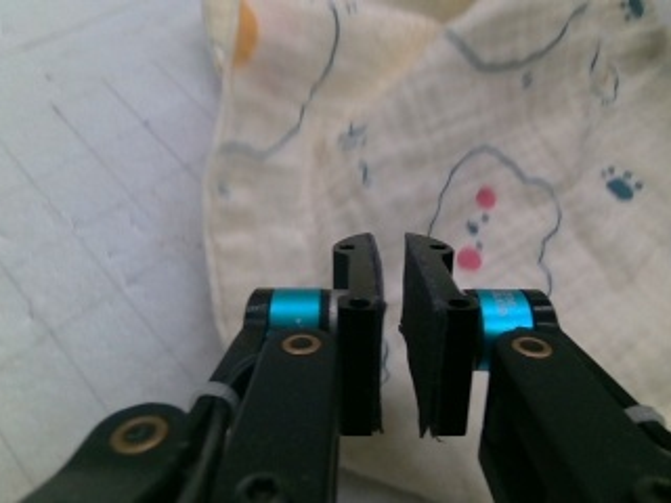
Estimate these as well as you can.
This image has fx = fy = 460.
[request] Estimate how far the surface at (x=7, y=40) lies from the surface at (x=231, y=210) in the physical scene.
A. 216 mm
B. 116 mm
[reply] B
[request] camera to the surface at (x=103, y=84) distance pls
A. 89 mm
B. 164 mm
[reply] B
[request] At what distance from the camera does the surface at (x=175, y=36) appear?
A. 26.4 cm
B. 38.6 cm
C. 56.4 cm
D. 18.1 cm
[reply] D
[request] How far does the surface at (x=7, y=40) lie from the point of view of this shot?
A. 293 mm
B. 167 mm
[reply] B
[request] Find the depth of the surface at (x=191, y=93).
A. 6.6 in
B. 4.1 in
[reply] A
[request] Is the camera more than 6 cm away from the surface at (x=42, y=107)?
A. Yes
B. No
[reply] A
